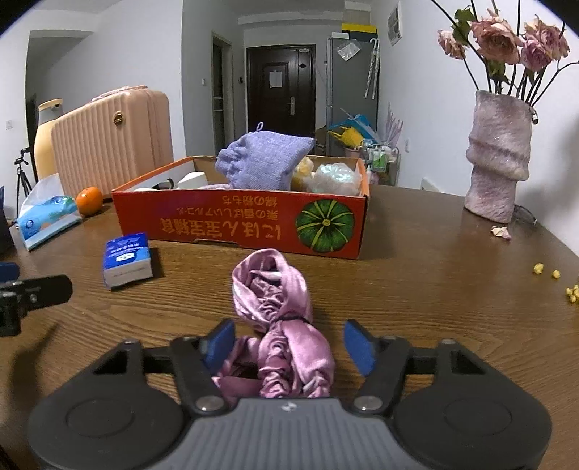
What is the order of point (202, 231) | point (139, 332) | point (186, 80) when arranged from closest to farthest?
point (139, 332) → point (202, 231) → point (186, 80)

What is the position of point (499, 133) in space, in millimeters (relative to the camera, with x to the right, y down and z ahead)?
(354, -216, 312)

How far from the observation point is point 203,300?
22.5 cm

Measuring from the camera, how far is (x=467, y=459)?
1.25 inches

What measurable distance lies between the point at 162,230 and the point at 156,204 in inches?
1.43

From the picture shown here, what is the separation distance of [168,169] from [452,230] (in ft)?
1.559

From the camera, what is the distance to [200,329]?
0.640 feet

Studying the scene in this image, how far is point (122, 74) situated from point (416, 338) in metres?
3.407

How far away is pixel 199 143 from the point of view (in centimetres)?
278.8

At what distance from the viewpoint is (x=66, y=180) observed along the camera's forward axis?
0.462m

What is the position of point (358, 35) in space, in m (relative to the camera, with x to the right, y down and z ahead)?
(0.730, -2.421, 2.060)

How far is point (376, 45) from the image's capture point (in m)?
2.032

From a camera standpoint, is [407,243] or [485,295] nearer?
[485,295]

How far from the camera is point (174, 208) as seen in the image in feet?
0.945

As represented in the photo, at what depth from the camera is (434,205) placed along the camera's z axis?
1.474 feet

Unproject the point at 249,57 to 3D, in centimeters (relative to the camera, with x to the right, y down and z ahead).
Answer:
(-69.4, -348.7, 360.9)

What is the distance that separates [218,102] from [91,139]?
3.521 meters

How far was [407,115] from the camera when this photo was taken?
1504mm

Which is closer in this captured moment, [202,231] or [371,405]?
[371,405]

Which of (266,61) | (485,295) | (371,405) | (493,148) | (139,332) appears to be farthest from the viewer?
(266,61)

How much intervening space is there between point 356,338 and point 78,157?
2.144 feet

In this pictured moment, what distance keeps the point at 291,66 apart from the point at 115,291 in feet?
15.615

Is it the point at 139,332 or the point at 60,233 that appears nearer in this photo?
the point at 139,332
